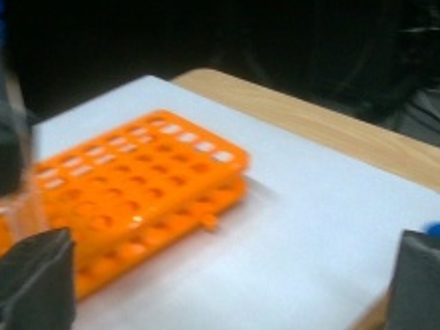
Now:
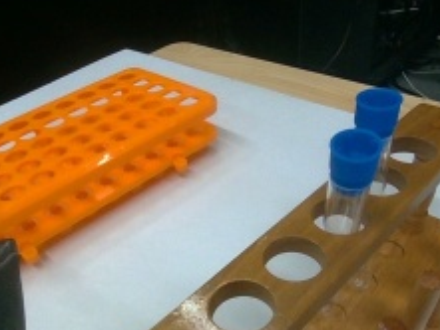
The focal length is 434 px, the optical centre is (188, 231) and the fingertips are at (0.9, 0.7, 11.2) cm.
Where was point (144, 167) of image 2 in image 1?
[173, 224]
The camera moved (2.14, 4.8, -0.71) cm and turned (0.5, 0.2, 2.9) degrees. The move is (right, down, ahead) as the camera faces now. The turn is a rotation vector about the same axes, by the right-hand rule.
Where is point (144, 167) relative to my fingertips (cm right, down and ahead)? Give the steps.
Match in image 1: (173, 224)
Lens distortion: small
With the camera's turn undone = (173, 224) rotated by (-0.5, -0.2, -2.9) degrees = (171, 229)
Disparity in y = 229 - 167 = 62 px
Pixels from centre = 229 - 231 = -2 px
Depth = (focal length * move down - pixels from centre * move ahead) / disparity = (434 * 4.8 - (-2) * (-0.71)) / 62 = (2083.2 - 1.42) / 62 = 2081.78 / 62 = 33.6 cm
Right of the camera = (x - centre x) * depth / focal length = (144 - 188) * 33.6 / 434 = -3.4 cm
Down from the camera = (y - centre y) * depth / focal length = (167 - 231) * 33.6 / 434 = -5.0 cm
From the fingertips = (right, down, depth) - fingertips = (-3.4, -5.0, 33.6) - (0.9, 0.7, 11.2) = (-4.3, -5.7, 22.4) cm
Between the fingers? no
